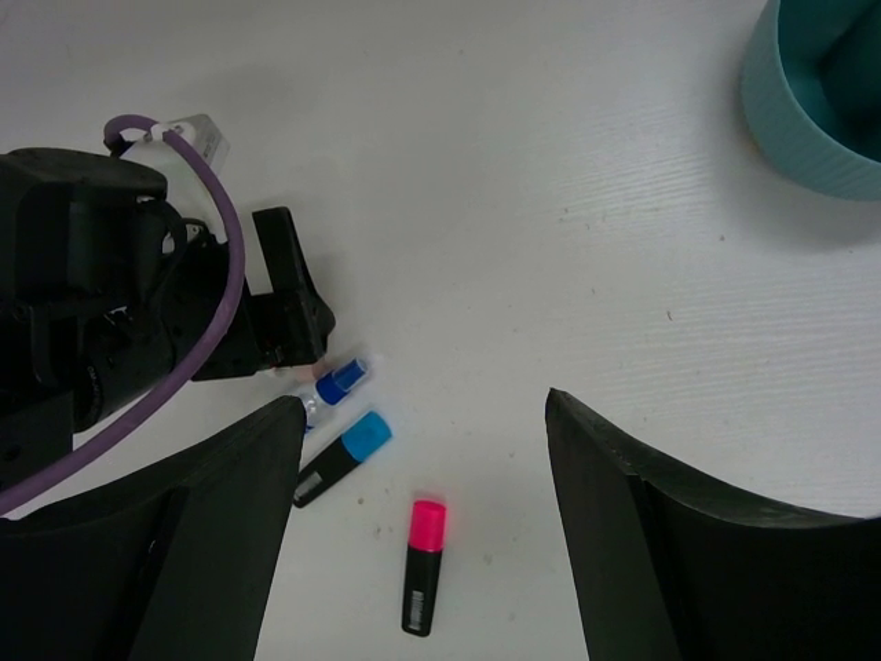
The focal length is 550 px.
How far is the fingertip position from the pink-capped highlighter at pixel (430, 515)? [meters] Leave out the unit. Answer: 0.279
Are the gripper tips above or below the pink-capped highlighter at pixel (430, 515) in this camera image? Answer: above
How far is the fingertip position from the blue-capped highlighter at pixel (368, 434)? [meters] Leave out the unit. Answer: 0.276
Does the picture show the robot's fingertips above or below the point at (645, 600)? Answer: above
